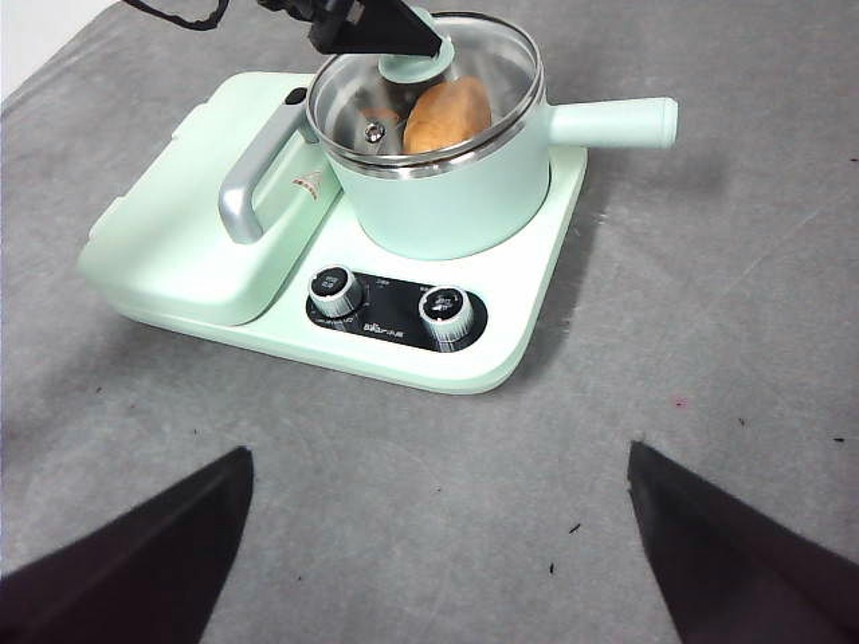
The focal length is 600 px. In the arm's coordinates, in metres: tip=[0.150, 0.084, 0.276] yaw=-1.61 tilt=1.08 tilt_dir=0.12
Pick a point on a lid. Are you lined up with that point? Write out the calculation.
Lid: at (497, 57)
Spot straight below the gripper: below the picture
Error right in the picture ≈ 0.009 m
Error up in the picture ≈ 0.354 m
Picture right, in the arm's axes = (cos(yaw), sin(yaw)) = (cos(-1.61), sin(-1.61)) = (-0.039, -0.999)
Picture up, in the arm's axes = (-sin(yaw), cos(yaw)) = (0.999, -0.039)
Move = error right × picture right + error up × picture up = 0.009 × (-0.039, -0.999) + 0.354 × (0.999, -0.039) = (0.353, -0.023) m
Goal = tip + move = (0.150, 0.084) + (0.353, -0.023) = (0.503, 0.061) m
Length of the move = √(0.353² + (-0.023)²) = 0.354 m
Lined up (within 0.02 m)? 0.354 ≥ 0.02, so no
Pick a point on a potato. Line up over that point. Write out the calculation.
Potato: at (451, 113)
Spot straight below the gripper: below the picture
Error right in the picture ≈ -0.024 m
Error up in the picture ≈ 0.297 m
Picture right, in the arm's axes = (cos(yaw), sin(yaw)) = (cos(-1.61), sin(-1.61)) = (-0.039, -0.999)
Picture up, in the arm's axes = (-sin(yaw), cos(yaw)) = (0.999, -0.039)
Move = error right × picture right + error up × picture up = -0.024 × (-0.039, -0.999) + 0.297 × (0.999, -0.039) = (0.298, 0.012) m
Goal = tip + move = (0.150, 0.084) + (0.298, 0.012) = (0.448, 0.096) m
Length of the move = √(0.298² + 0.012²) = 0.298 m
Already lined up (within 0.02 m)? 0.298 ≥ 0.02, so no
